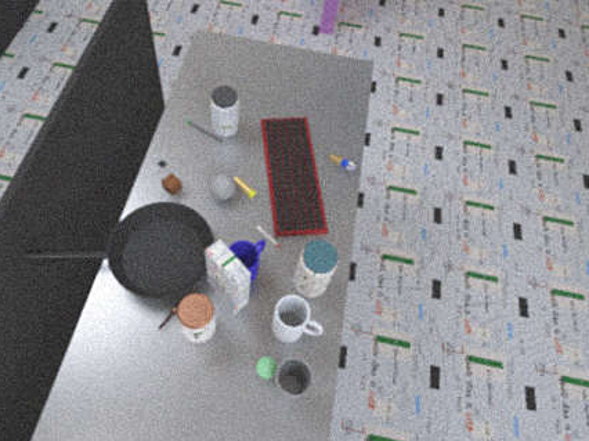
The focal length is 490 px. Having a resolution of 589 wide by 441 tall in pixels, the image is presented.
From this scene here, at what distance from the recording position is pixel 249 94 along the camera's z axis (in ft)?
4.510

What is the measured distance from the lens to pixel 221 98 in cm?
118.8

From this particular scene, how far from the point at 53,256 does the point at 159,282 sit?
23.4cm

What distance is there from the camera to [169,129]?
128.6 centimetres

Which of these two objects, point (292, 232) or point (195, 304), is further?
point (292, 232)

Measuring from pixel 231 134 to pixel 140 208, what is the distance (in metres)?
0.329

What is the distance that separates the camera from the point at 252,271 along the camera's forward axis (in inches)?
41.41

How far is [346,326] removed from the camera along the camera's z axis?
1.879 m

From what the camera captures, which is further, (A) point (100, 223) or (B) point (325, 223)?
(A) point (100, 223)

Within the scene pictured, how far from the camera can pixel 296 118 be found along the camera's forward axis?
1.334m

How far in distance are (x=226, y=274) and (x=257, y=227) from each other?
26.4cm

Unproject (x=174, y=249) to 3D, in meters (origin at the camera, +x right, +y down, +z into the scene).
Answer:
(-0.280, 0.068, 1.120)

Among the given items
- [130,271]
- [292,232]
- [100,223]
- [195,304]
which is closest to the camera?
[195,304]

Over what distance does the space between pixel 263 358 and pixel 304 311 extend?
127mm

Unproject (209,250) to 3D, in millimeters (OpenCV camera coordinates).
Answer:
(-167, 59, 941)

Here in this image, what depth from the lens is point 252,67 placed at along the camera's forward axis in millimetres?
1427

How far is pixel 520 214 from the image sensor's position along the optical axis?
2.213m
